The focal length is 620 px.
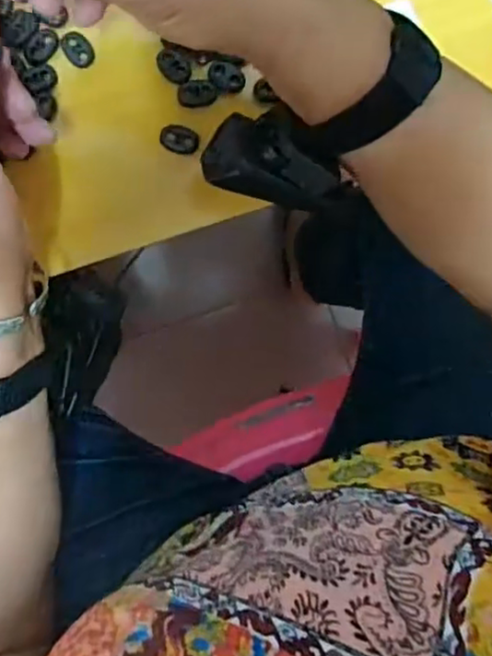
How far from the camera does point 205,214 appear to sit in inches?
14.07

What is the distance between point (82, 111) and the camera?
363mm

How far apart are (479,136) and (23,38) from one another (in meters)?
0.24

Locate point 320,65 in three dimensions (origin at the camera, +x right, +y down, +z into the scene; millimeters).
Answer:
(27, -102, 232)

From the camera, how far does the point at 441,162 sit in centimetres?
27.8

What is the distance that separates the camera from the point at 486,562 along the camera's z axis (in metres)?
0.24

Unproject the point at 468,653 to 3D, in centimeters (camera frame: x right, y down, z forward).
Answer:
(6.4, 9.5, 21.8)

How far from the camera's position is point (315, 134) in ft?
0.88

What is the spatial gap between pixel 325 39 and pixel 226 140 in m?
0.07

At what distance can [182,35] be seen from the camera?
0.719 feet

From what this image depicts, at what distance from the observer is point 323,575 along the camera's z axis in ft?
0.84

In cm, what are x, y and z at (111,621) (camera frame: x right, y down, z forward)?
(-5.9, 11.8, 27.3)

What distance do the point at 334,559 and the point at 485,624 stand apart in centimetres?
5.8

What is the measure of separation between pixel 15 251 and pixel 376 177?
6.52 inches

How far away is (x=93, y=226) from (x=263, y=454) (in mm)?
287

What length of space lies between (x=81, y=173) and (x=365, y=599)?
0.800 ft

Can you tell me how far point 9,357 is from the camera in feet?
0.88

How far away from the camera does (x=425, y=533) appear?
0.837ft
